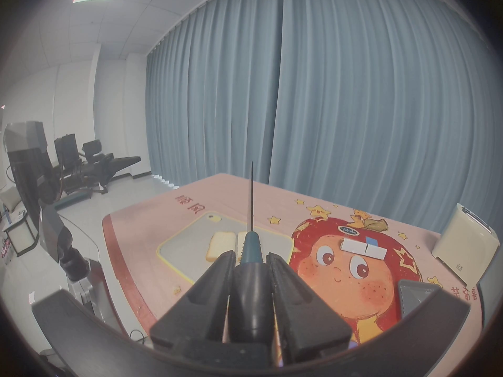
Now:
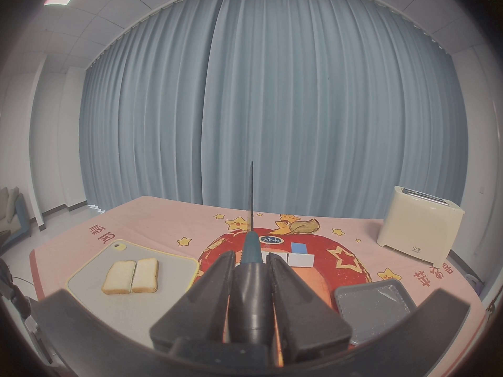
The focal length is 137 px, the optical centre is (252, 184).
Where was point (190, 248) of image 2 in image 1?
[281, 227]
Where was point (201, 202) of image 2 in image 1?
[266, 184]
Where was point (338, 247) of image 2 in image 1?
[402, 249]
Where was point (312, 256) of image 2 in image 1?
[385, 250]
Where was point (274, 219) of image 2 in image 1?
[349, 212]
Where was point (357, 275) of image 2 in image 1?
[413, 274]
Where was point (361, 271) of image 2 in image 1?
[416, 272]
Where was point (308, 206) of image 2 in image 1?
[371, 205]
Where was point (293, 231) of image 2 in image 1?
[366, 226]
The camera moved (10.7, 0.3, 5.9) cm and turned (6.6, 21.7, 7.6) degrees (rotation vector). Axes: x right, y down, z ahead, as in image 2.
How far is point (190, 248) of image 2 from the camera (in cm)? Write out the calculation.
In image 1: (281, 227)
Lens distortion: too large to triangulate
Depth by eye ≈ 28.3 cm
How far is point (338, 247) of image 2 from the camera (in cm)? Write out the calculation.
In image 1: (402, 249)
Lens distortion: too large to triangulate
Depth by eye ≈ 29.4 cm
